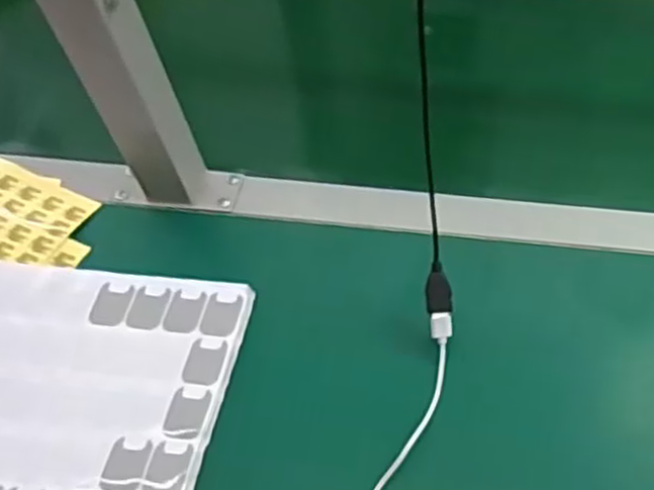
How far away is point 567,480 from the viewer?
436mm

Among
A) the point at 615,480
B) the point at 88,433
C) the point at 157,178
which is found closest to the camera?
the point at 615,480

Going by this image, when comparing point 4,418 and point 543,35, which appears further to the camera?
point 543,35

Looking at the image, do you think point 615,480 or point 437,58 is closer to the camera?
point 615,480

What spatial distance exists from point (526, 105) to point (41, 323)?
0.418m

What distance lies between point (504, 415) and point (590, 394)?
2.36 inches

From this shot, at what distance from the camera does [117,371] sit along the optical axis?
0.527m

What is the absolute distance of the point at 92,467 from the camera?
1.601 ft

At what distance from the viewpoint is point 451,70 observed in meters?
0.845

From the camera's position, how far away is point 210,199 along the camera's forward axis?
1.998 feet

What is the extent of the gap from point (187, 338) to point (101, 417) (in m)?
0.071

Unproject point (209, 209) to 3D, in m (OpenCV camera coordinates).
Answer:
(-0.089, -0.029, 0.610)

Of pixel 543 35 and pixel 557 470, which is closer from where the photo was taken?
pixel 557 470

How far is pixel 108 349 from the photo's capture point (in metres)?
0.539

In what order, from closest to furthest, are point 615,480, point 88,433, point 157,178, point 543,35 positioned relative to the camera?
point 615,480
point 88,433
point 157,178
point 543,35

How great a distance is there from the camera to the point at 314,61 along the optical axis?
3.125ft

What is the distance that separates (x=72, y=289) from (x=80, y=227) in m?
0.064

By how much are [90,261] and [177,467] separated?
19.1cm

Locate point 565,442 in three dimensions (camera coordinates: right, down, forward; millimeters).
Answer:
(156, 129, 448)

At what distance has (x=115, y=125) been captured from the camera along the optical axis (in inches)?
21.45

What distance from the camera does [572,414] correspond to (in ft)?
1.493

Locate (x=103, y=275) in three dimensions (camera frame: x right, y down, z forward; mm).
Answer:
(-157, 22, 574)

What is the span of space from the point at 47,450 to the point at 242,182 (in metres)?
0.241
